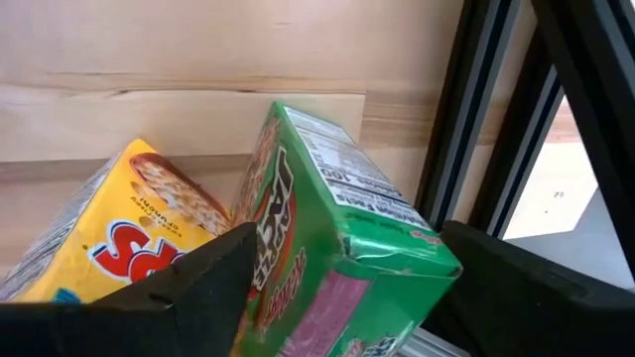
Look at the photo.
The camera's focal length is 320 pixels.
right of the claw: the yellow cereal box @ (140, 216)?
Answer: no
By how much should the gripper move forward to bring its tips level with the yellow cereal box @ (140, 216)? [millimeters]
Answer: That'd be 18 mm.
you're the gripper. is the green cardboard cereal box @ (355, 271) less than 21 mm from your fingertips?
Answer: no
